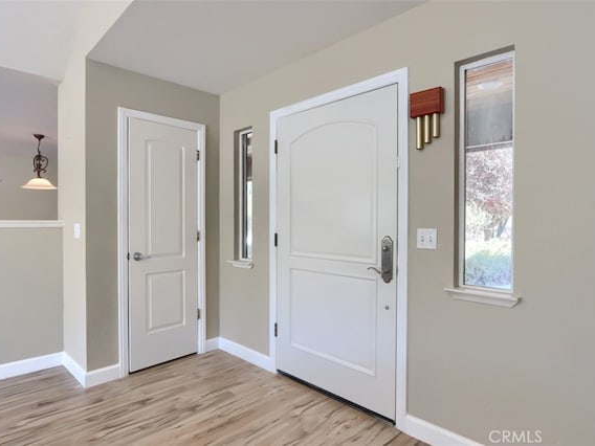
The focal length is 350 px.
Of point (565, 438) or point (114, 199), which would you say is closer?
point (565, 438)

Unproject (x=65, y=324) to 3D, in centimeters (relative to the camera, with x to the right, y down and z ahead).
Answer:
(-199, 87, 308)

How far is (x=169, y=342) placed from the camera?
3.10 m

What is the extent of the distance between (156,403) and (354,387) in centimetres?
135

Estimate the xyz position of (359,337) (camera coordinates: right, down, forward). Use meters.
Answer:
(0.41, 0.75, 2.28)

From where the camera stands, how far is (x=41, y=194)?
245 inches

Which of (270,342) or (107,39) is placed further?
(270,342)

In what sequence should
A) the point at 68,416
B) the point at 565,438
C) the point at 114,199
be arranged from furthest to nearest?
the point at 114,199 → the point at 68,416 → the point at 565,438

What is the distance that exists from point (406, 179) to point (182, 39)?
5.66 feet

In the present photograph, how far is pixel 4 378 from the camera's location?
9.25 ft

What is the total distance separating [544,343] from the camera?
1549mm

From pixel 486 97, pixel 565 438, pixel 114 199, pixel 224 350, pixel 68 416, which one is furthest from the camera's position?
pixel 224 350

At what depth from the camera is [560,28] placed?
1490 mm

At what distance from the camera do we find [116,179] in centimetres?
280

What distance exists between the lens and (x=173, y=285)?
312 centimetres

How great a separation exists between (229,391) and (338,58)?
2490mm

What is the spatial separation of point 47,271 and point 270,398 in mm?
2180

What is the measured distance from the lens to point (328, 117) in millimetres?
2442

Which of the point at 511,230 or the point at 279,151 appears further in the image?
the point at 279,151

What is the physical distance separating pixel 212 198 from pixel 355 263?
1.68 m

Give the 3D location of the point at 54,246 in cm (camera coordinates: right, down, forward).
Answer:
(-208, 20, 308)

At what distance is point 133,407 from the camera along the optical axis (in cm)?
238

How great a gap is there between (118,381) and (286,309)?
4.61 feet
